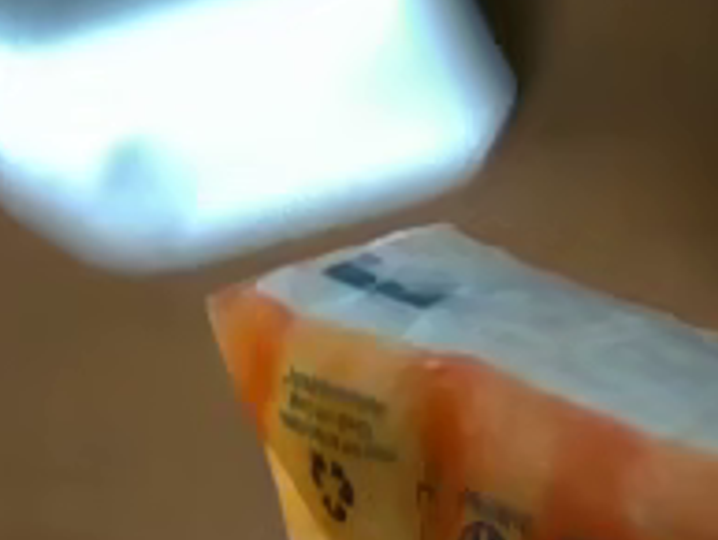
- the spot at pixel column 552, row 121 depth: 0.254 meters
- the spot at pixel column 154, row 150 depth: 0.225 meters
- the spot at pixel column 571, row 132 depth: 0.253 meters
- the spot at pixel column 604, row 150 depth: 0.250 meters
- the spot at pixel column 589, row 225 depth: 0.248 meters
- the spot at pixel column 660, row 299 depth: 0.240 meters
